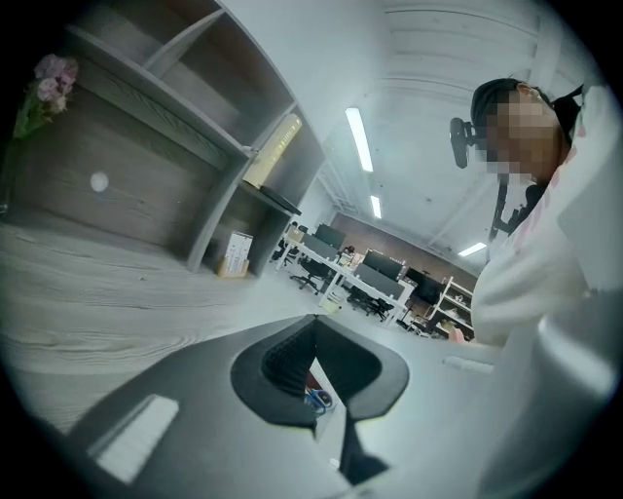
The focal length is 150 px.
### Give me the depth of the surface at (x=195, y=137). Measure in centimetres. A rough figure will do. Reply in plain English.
27 cm.

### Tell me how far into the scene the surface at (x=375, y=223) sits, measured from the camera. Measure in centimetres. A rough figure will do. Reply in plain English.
Depth: 483 cm.

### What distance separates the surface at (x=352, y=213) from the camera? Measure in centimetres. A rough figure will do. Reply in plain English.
518 cm.

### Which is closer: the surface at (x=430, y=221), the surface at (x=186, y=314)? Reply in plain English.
The closer one is the surface at (x=186, y=314).

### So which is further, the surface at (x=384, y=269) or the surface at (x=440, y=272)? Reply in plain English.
The surface at (x=440, y=272) sits farther back.

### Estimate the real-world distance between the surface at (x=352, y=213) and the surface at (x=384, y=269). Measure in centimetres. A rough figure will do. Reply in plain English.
My estimate is 336 cm.

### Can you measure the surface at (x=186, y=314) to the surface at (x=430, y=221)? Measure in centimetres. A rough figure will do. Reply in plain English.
447 cm

